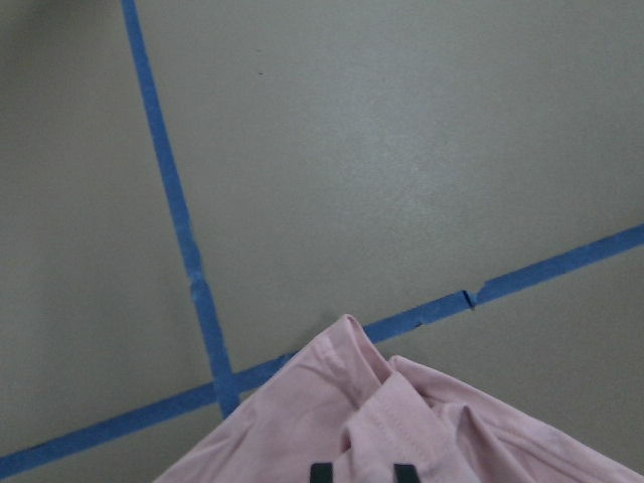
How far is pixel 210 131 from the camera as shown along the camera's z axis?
29.1cm

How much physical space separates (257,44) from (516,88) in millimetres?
172

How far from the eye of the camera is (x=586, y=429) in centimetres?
20.2

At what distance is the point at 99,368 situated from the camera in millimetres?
231

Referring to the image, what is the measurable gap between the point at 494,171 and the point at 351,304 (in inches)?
4.38

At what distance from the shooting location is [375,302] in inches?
9.18

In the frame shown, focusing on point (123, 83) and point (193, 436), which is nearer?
point (193, 436)

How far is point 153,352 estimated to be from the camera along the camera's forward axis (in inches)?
9.15

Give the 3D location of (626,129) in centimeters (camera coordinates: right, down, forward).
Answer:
(17.3, -6.3, 26.5)

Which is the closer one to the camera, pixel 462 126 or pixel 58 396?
pixel 58 396

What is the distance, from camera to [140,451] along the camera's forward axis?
0.700 ft

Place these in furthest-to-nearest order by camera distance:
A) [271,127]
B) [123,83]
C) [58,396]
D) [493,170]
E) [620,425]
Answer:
[123,83] → [271,127] → [493,170] → [58,396] → [620,425]

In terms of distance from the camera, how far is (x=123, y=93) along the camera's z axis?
31.0 cm

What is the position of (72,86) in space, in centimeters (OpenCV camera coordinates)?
(-17.1, -10.5, 31.7)

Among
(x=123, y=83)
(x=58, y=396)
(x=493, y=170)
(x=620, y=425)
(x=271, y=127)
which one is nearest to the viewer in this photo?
(x=620, y=425)

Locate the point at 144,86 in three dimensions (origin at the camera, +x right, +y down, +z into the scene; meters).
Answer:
(-0.120, -0.103, 0.312)

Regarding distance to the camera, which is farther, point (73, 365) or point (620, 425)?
point (73, 365)

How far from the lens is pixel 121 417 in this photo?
0.221 metres

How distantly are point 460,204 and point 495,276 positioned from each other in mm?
44

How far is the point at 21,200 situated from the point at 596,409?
0.327 meters

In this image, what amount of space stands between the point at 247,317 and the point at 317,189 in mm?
82

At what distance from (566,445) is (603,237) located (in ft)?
0.346

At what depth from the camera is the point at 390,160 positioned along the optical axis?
26.9cm
